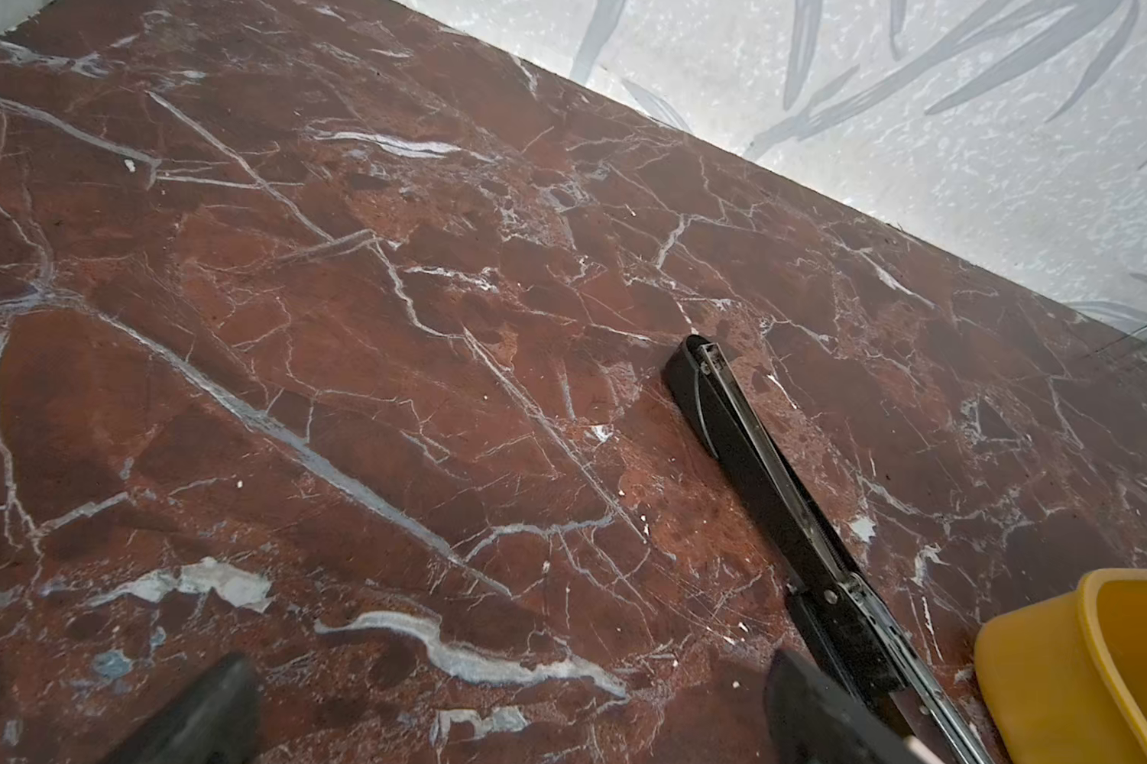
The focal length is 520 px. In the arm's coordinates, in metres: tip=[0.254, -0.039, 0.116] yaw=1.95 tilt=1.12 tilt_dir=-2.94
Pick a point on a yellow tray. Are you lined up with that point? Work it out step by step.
Yellow tray: at (1089, 758)
Where the gripper would land if lowered vertically: (398, 734)
Error right in the picture: about 0.306 m
Error up in the picture: about -0.009 m
Picture right, in the arm's axes = (cos(yaw), sin(yaw)) = (cos(1.95), sin(1.95)) = (-0.370, 0.929)
Picture up, in the arm's axes = (-sin(yaw), cos(yaw)) = (-0.929, -0.370)
Move = error right * picture right + error up * picture up = 0.306 * (-0.370, 0.929) + (-0.009) * (-0.929, -0.370) = (-0.105, 0.288) m
New position = tip + move = (0.254, -0.039) + (-0.105, 0.288) = (0.149, 0.249) m
Length of the move = sqrt((-0.105)^2 + 0.288^2) = 0.307 m
Lined up (within 0.02 m)? 0.307 >= 0.02, so no
